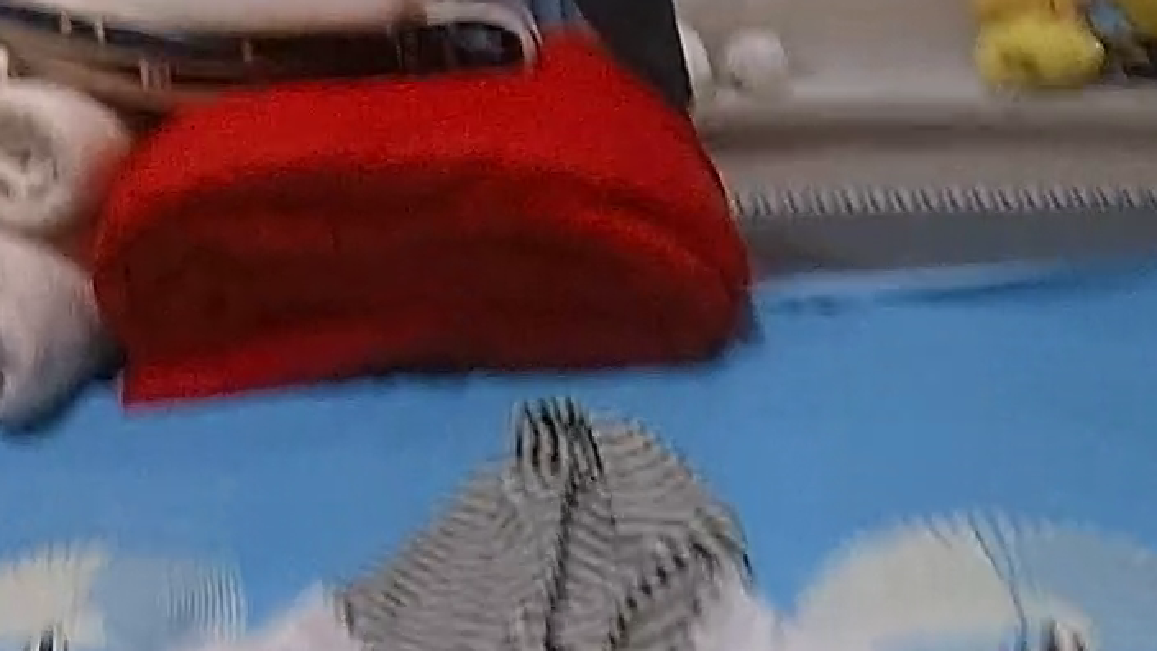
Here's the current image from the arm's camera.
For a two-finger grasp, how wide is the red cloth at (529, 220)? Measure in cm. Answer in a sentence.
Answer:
The estimated width of the red cloth at (529, 220) is 25.0 centimetres.
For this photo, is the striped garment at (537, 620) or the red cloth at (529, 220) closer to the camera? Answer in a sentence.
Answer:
Of the striped garment at (537, 620) and the red cloth at (529, 220), the shallower in depth is the striped garment.
